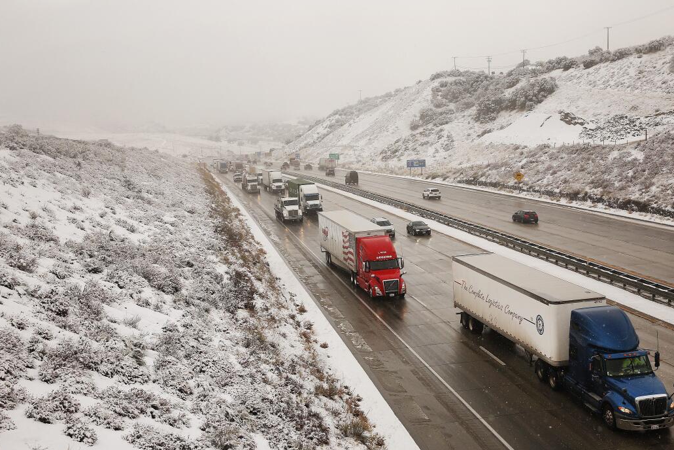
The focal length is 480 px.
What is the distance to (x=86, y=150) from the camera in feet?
165

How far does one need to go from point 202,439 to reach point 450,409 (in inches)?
369

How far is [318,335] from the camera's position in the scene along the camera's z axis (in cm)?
2336

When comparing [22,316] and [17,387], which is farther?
[22,316]

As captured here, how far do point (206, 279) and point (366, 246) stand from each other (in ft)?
32.4

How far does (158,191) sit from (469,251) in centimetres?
2662

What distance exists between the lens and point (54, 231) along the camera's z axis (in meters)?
20.8

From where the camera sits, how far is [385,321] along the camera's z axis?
25241mm

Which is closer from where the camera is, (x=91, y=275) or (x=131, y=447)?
(x=131, y=447)

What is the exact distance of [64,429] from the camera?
9.22 m

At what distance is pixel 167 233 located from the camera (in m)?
28.3

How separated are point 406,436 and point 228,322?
26.2 ft

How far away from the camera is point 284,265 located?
119 ft

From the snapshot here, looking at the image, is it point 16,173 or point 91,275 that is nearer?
point 91,275

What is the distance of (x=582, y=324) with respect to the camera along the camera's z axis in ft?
51.3

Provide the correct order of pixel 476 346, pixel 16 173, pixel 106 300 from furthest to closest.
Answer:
pixel 16 173 → pixel 476 346 → pixel 106 300

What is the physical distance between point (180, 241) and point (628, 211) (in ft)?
150

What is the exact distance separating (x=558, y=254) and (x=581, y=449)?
73.7 feet

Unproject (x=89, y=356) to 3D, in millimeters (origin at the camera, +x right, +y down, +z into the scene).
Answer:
(-6097, 3257, 11967)

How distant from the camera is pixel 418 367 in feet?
65.4

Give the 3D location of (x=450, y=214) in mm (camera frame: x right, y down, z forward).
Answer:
(13199, -1152, 54714)

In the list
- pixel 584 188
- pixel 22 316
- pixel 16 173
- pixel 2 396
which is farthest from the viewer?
pixel 584 188

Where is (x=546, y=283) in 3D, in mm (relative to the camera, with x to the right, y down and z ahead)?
(8266, 2314, 18445)
